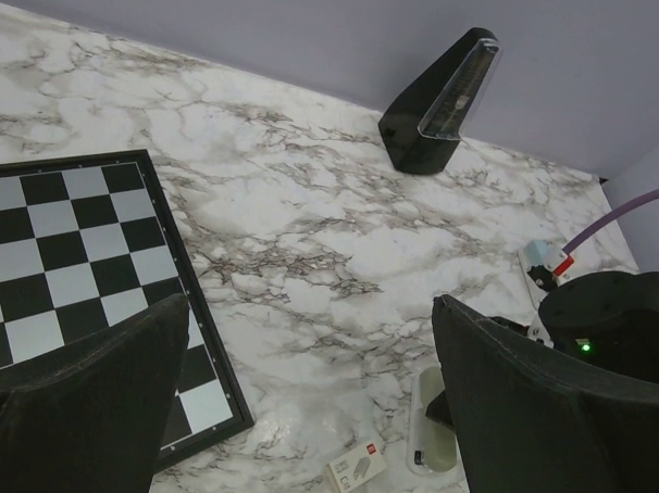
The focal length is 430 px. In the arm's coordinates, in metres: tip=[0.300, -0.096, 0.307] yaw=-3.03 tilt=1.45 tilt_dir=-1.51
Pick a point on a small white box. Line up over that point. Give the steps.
Small white box: at (361, 464)
Going straight down, the gripper lands at: (200, 432)
Offset right in the image ≈ 0.154 m
Offset up in the image ≈ -0.018 m
Image right, in the arm's axes = (cos(yaw), sin(yaw)) = (cos(-3.03), sin(-3.03)) = (-0.994, -0.111)
Image up, in the arm's axes = (-sin(yaw), cos(yaw)) = (0.111, -0.994)
Move = offset right * image right + offset up * image up = 0.154 * (-0.994, -0.111) + (-0.018) * (0.111, -0.994) = (-0.155, 0.001) m
Goal = tip + move = (0.300, -0.096) + (-0.155, 0.001) = (0.145, -0.095) m
Distance to move = sqrt((-0.155)^2 + 0.001^2) = 0.155 m
Lined up before the move (within 0.02 m)? 0.155 >= 0.02, so no
